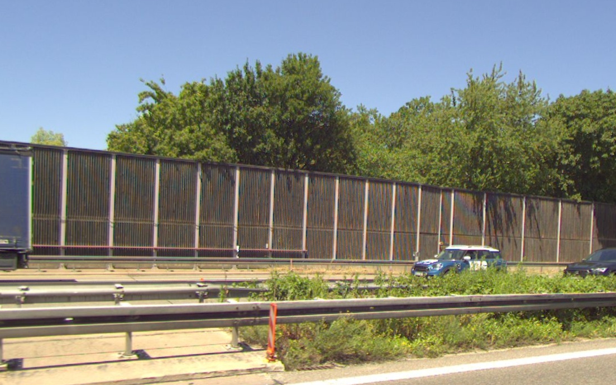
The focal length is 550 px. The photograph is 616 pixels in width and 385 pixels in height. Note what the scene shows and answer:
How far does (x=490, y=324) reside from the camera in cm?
906

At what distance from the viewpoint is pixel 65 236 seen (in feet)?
57.8

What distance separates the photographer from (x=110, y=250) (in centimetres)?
2571

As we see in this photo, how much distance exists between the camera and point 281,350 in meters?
6.81

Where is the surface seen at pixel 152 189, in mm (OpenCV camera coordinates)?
(-7395, -129, 26758)

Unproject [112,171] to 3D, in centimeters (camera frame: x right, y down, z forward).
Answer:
(-898, -90, 2597)

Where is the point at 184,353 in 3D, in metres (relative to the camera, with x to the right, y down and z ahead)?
(-1.53, 1.93, 6.77)

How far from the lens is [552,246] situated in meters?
41.3

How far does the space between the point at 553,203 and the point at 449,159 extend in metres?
10.5

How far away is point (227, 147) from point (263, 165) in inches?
81.2

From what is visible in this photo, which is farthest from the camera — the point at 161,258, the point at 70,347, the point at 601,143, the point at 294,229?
the point at 601,143

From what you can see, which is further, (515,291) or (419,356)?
(515,291)

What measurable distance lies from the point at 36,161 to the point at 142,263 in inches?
386

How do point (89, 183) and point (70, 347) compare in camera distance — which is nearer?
point (70, 347)

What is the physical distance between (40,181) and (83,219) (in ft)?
5.37

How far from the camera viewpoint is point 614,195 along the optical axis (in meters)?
45.2

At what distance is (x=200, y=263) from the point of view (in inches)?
1090

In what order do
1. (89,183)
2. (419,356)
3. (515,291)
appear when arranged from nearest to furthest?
(419,356), (515,291), (89,183)

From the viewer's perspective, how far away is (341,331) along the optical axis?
7248mm

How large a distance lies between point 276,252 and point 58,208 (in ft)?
44.8

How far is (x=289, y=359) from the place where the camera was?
6744 mm

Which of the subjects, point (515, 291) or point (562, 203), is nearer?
point (515, 291)

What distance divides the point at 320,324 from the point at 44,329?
326 centimetres
